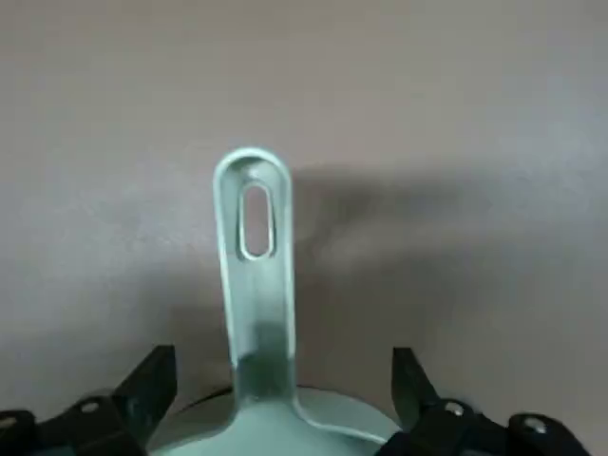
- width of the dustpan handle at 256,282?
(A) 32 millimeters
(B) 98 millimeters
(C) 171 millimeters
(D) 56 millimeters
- A
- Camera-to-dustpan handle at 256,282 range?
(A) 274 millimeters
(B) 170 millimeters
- B
